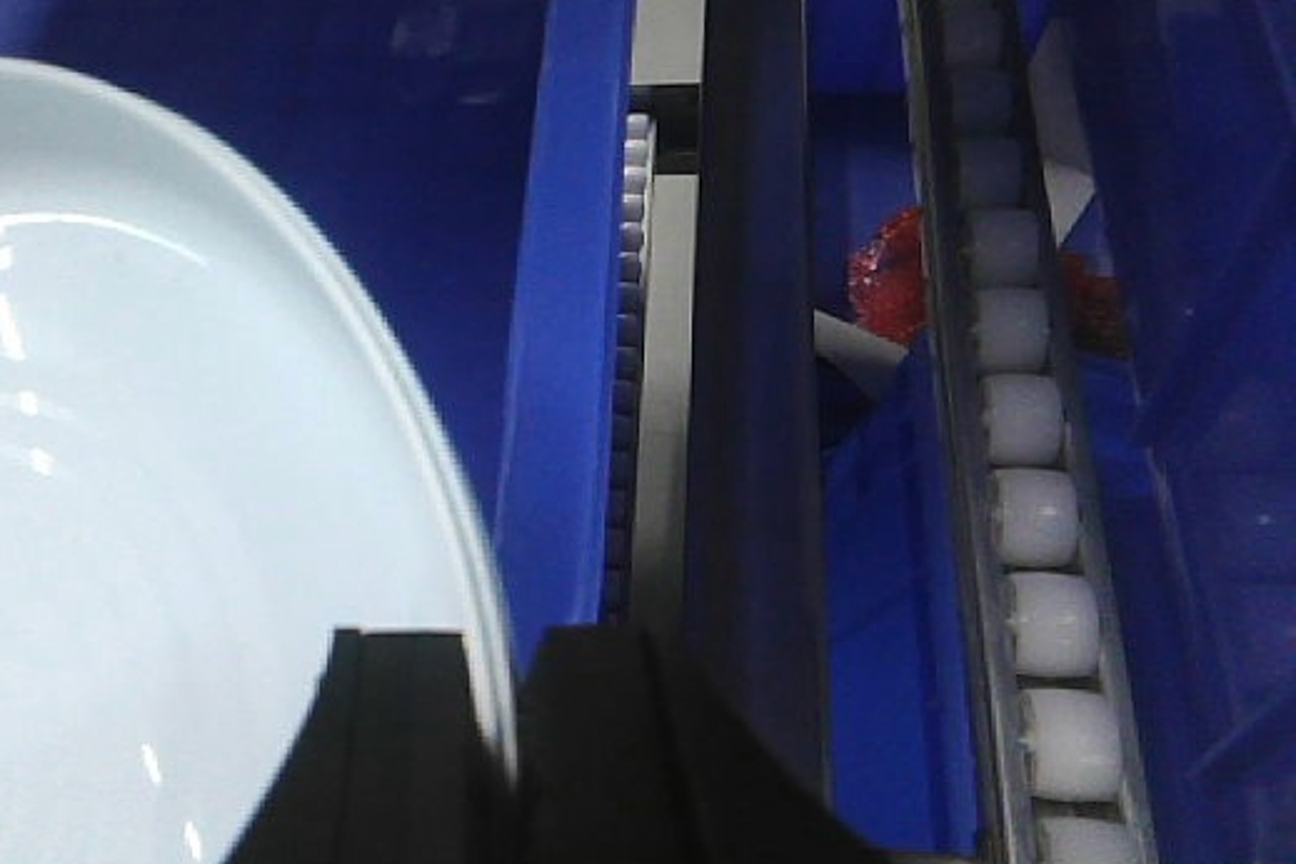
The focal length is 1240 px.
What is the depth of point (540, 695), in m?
0.102
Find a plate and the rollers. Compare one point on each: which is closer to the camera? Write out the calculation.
Plate: at (23, 550), depth ≈ 17.0 cm
Rollers: at (1037, 550), depth ≈ 39.0 cm
Comparison: 17.0 < 39.0
Answer: plate
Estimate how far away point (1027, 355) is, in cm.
42.8
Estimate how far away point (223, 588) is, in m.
0.159
